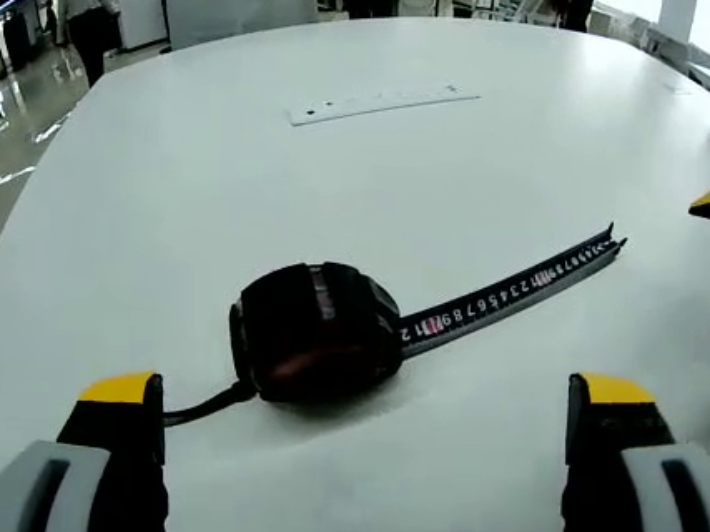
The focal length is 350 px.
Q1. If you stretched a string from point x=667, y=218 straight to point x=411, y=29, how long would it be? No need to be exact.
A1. Approx. 81 cm

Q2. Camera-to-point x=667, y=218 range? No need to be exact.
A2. Approx. 30 cm

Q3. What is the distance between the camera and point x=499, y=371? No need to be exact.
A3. Approx. 21 cm

